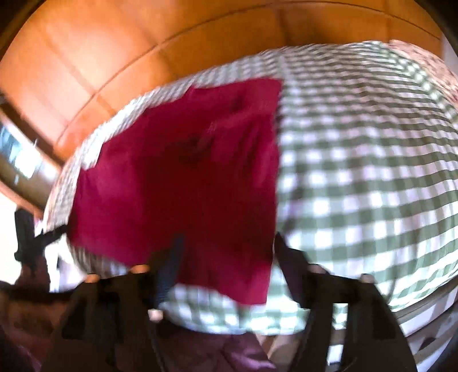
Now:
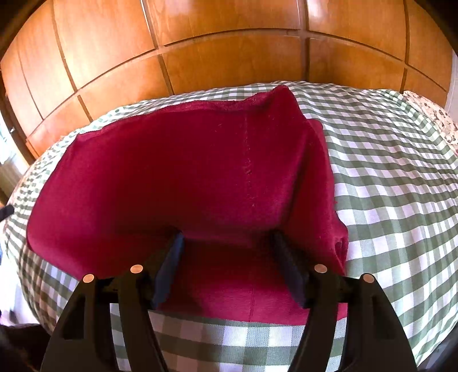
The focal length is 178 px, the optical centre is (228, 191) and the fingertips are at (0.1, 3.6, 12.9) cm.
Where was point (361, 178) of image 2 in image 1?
[312, 124]
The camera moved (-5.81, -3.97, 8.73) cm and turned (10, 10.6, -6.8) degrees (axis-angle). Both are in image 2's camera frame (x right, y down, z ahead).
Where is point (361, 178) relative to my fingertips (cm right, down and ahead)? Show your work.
Same point in image 1: (312, 124)
Lens distortion: too large to triangulate
Estimated depth ≈ 14.7 cm
Right of the camera ≈ 13.9 cm
Down from the camera ≈ -1.3 cm
From the fingertips = (right, down, depth) - fingertips = (13.9, -1.3, 14.7) - (0.1, 3.6, 12.9) = (13.8, -4.9, 1.8) cm
Is that point where the fingertips would close? no
